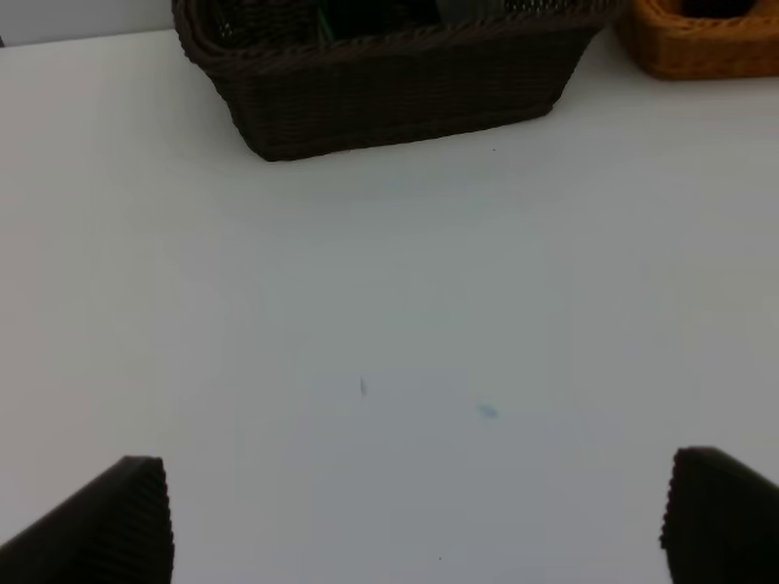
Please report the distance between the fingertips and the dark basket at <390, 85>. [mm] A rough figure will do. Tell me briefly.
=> It measures 417mm.
